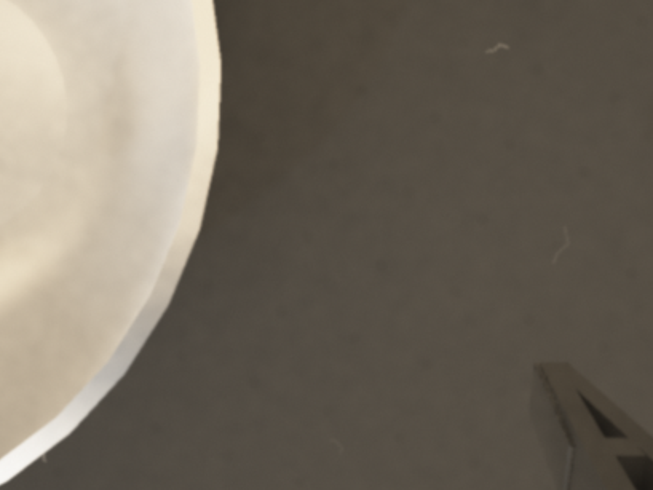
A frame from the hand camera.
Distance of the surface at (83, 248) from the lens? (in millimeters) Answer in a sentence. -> The camera is separated from the surface at (83, 248) by 137 millimeters.
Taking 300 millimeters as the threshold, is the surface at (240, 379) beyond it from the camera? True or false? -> False
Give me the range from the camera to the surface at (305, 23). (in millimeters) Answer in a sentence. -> The surface at (305, 23) is at a depth of 139 millimeters.
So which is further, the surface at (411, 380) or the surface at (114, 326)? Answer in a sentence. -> Of the surface at (411, 380) and the surface at (114, 326), the camera is farther from the surface at (411, 380).
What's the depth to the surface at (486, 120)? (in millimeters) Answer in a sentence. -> The camera is separated from the surface at (486, 120) by 138 millimeters.
